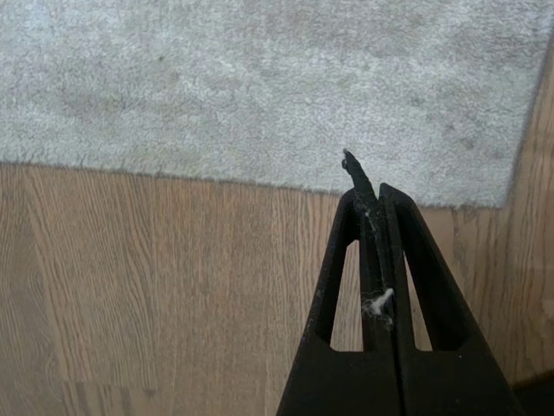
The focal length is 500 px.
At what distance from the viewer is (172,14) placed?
444 millimetres

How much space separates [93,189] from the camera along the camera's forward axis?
0.530 metres

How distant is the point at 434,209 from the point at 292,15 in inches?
9.00

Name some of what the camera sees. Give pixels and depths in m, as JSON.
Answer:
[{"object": "rug", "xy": [226, 59], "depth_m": 0.452}]

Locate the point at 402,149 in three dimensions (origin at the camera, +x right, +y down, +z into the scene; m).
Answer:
(0.117, -0.054, 0.452)

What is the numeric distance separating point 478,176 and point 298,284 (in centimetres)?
22.0

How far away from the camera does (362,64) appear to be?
435mm

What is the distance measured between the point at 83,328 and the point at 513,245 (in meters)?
0.497

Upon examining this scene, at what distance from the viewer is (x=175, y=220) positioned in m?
0.531

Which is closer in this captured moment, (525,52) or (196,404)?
(525,52)

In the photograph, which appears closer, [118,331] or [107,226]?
[107,226]

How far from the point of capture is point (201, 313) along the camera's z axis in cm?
57.2

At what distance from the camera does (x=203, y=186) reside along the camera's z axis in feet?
1.676

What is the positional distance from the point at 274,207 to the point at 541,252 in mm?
283

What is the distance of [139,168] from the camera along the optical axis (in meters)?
0.505

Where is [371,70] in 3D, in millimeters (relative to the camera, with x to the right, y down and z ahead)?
(84, -121, 435)

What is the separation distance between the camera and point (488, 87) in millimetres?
422

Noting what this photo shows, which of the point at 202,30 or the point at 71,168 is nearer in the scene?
the point at 202,30
